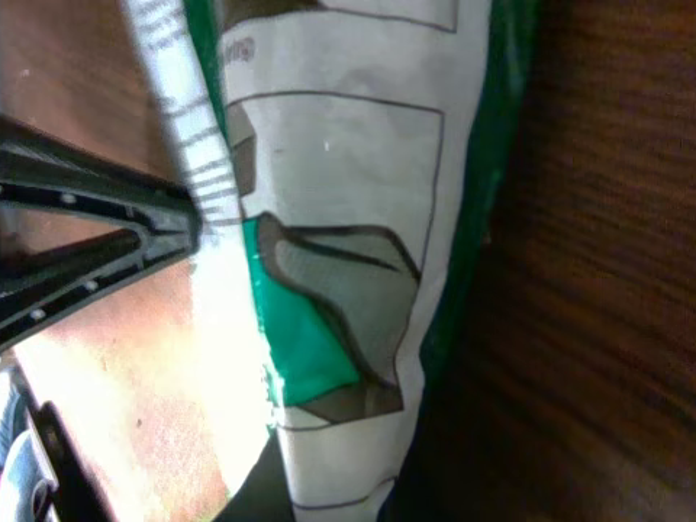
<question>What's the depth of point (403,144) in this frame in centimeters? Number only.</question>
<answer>6.2</answer>
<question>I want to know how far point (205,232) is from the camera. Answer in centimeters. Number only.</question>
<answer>13.7</answer>
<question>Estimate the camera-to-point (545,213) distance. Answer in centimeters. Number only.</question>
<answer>7.2</answer>
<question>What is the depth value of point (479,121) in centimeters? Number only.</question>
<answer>6.6</answer>
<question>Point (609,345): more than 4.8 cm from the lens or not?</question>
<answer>Yep</answer>
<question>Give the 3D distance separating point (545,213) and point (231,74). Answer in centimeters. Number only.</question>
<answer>5.0</answer>
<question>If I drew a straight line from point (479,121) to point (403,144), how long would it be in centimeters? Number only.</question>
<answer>1.2</answer>
